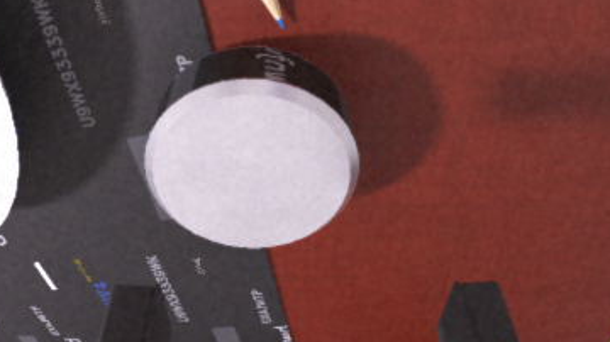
**How far apart sideways are the gripper tips and the spot at pixel (x=46, y=180), and in what direction? A rough figure will do. Tell me briefly.**
0.12 meters left.

**If you want to line up with the can at (x=253, y=148), is it a left or a right move? Tell me briefly.**
Left, I think.

**if the hand moves 0.1 meters straight ahead, does it still fall short of the can at (x=253, y=148)**
no

**my fingertips and the spot at pixel (x=19, y=182): how far apart? A rough figure will do. Answer in a sentence.**
That's about 0.18 meters.

